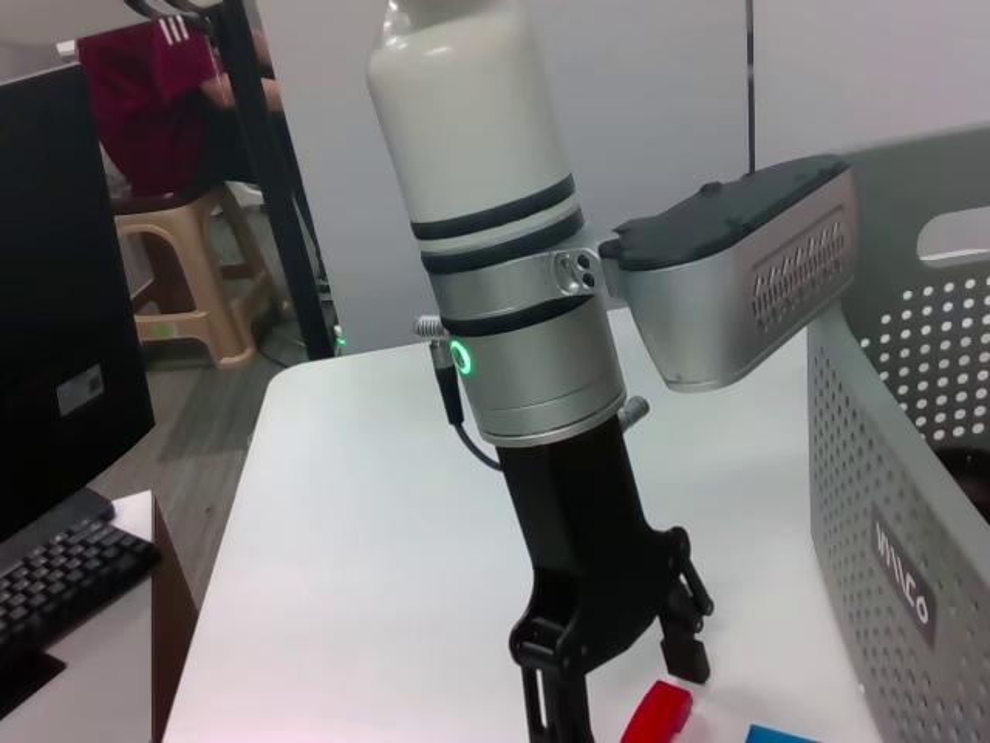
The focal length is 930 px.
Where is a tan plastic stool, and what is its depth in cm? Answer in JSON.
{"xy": [187, 293], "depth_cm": 249.2}
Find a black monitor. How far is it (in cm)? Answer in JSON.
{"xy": [73, 386], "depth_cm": 81.0}
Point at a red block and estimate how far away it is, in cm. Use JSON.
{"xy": [661, 715], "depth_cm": 38.6}
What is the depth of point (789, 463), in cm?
53.8
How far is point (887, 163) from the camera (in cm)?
41.4
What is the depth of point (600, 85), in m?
0.773
